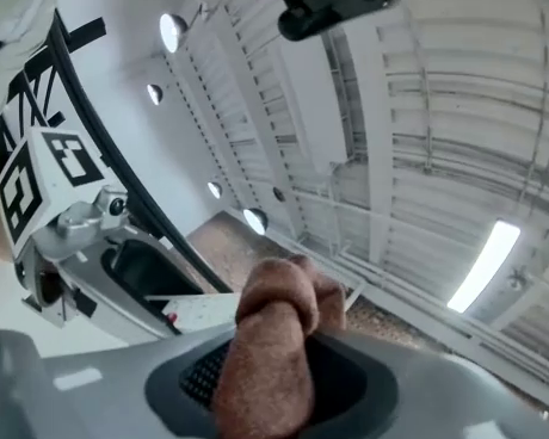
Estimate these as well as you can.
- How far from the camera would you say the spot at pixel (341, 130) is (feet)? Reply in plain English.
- Depth: 5.6 ft.
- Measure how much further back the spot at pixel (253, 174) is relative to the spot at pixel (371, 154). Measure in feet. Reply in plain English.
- My estimate is 9.8 ft.
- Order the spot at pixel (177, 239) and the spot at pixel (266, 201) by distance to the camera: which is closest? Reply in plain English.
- The spot at pixel (177, 239) is closest.
